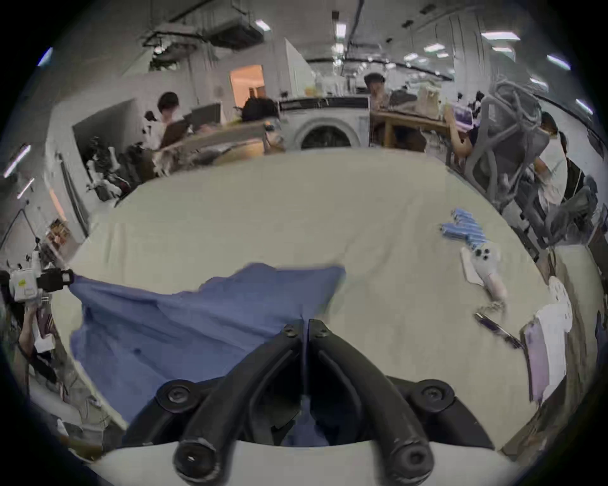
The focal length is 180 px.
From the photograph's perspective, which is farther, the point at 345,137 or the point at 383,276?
the point at 345,137

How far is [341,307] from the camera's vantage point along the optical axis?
257 millimetres

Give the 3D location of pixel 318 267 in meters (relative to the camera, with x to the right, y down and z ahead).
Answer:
(0.027, 0.042, 0.318)

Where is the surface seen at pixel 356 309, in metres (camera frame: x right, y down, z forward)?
(0.078, 0.099, 0.251)

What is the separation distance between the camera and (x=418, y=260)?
0.977 feet

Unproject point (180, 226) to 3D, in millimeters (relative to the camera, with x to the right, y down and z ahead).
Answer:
(-386, -52, 481)

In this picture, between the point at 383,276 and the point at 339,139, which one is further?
the point at 339,139

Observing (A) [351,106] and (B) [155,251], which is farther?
(A) [351,106]

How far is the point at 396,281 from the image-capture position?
274mm

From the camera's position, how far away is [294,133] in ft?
3.54

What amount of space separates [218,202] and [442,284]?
0.65m

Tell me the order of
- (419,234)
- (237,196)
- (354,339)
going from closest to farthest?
1. (354,339)
2. (419,234)
3. (237,196)

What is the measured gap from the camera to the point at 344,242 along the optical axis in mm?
358

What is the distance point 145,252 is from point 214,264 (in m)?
0.29

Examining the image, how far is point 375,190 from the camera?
51.2cm

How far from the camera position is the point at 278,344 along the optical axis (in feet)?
0.28

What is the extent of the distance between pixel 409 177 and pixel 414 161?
0.28 metres

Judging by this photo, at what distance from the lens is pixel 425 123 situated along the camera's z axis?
840 mm

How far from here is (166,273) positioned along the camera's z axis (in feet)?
1.11

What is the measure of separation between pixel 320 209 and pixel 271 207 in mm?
138

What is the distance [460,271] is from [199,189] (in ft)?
3.11

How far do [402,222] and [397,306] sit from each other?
223 millimetres

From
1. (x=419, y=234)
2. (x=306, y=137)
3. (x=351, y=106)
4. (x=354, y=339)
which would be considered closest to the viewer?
(x=354, y=339)
